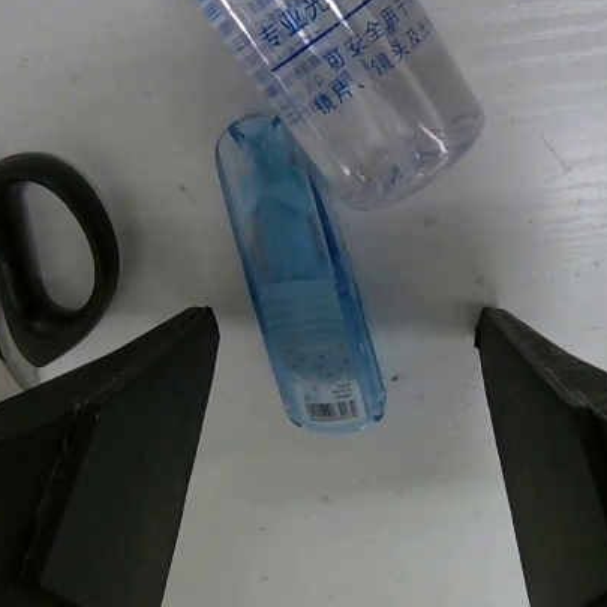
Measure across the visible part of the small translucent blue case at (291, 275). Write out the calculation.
Physical size ≈ 2.4 cm
Endpoints: (249, 287), (348, 260)
Size in pixels = √((348 - 249)² + (287 - 260)²) = 103 px
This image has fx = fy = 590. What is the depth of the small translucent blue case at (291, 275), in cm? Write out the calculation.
Distance from the camera = focal length × physical size / size in pixels = 590 × 2.4 / 103 = 13.7 cm
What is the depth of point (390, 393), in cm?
16.4
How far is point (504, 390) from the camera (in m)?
0.12
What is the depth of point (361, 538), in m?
0.20
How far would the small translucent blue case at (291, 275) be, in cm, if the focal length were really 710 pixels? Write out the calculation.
Distance from the camera = focal length × physical size / size in pixels = 710 × 2.4 / 103 = 16.5 cm
